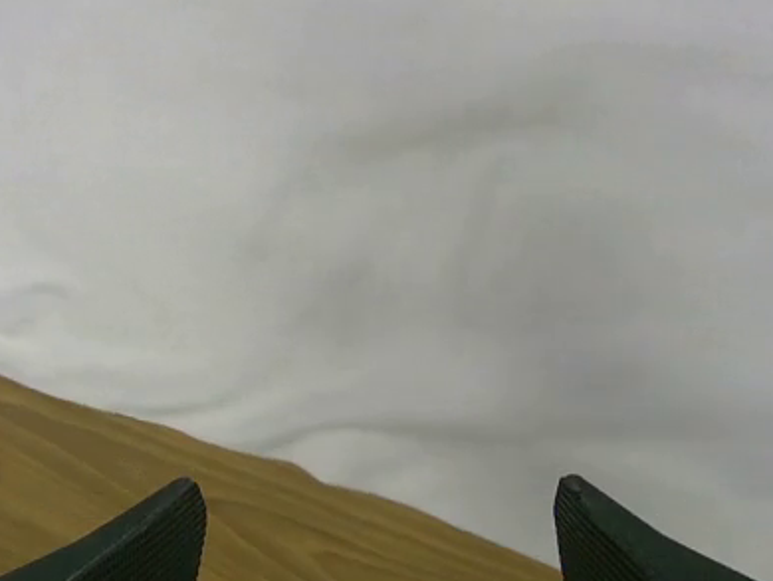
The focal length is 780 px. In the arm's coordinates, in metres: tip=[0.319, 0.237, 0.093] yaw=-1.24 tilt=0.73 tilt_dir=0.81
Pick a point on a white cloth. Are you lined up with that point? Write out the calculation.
White cloth: pixel (442, 211)
Going straight down, the gripper lands at: (487, 402)
Offset right in the picture ≈ -0.013 m
Offset up in the picture ≈ 0.052 m
Picture right, in the arm's axes = (cos(yaw), sin(yaw)) = (cos(-1.24), sin(-1.24)) = (0.325, -0.946)
Picture up, in the arm's axes = (-sin(yaw), cos(yaw)) = (0.946, 0.325)
Move = offset right × picture right + offset up × picture up = -0.013 × (0.325, -0.946) + 0.052 × (0.946, 0.325) = (0.045, 0.029) m
Goal = tip + move = (0.319, 0.237) + (0.045, 0.029) = (0.364, 0.266) m
Distance to move = √(0.045² + 0.029²) = 0.054 m
Lined up (within 0.02 m)? 0.054 ≥ 0.02, so no
